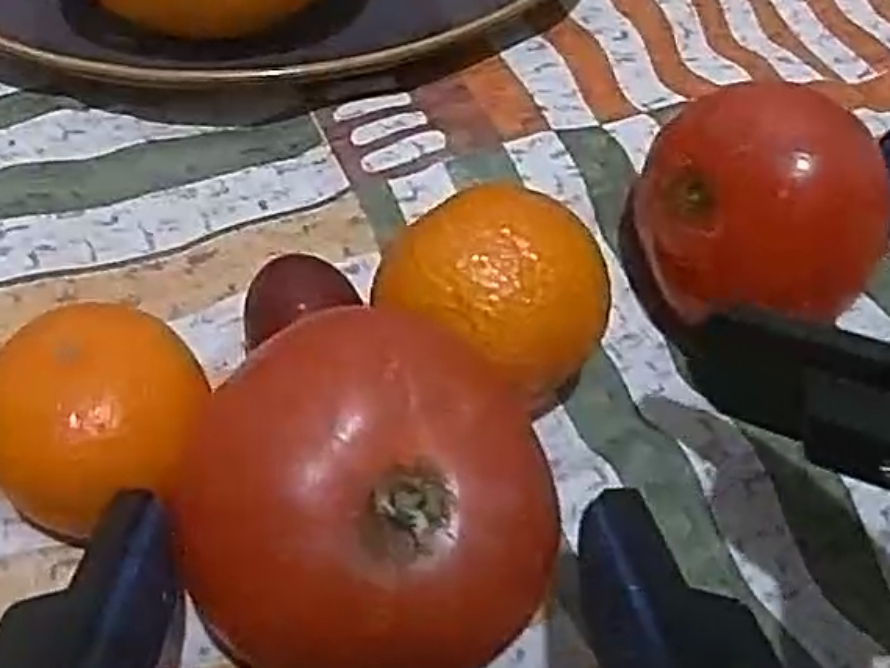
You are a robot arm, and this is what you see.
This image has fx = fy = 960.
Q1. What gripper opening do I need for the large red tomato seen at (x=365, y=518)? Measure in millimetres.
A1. 46

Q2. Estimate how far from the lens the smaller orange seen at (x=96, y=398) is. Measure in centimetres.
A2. 12.1

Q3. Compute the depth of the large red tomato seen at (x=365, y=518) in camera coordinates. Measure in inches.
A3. 3.9

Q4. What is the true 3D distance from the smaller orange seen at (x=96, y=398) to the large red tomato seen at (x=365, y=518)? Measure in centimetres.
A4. 4.3

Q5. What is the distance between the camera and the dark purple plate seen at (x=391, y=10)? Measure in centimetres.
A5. 20.1

